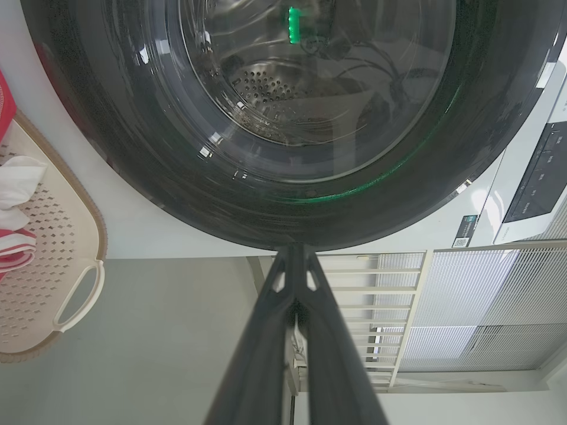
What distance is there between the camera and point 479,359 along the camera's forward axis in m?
2.417

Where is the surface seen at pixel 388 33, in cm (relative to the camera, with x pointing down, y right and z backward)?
(-20.9, 12.3, -33.2)

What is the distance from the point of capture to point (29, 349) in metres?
0.351

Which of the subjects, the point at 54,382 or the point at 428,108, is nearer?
the point at 428,108

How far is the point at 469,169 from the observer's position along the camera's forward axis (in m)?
0.326

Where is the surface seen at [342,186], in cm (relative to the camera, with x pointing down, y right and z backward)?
(-3.8, 8.5, -41.2)

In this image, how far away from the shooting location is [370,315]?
2.137 metres

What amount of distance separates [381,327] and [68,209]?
7.379ft

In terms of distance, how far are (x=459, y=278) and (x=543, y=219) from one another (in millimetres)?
1727

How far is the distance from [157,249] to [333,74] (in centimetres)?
38.8

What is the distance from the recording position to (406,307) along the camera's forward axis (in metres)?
1.943

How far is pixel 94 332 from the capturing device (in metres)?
0.638

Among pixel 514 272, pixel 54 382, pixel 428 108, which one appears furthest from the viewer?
pixel 514 272

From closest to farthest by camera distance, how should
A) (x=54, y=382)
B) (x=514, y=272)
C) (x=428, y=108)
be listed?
(x=428, y=108), (x=54, y=382), (x=514, y=272)

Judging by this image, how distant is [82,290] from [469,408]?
3.077m

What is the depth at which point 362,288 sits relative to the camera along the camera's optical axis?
199.9cm

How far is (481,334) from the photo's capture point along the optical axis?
223.1 centimetres

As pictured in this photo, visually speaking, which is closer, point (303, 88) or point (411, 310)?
point (303, 88)

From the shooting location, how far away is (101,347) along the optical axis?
0.671 meters

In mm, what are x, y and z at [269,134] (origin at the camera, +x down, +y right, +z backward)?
(-114, -21, -426)

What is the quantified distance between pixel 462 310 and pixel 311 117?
2.348 m

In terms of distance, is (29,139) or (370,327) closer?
(29,139)

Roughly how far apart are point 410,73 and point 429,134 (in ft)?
0.251
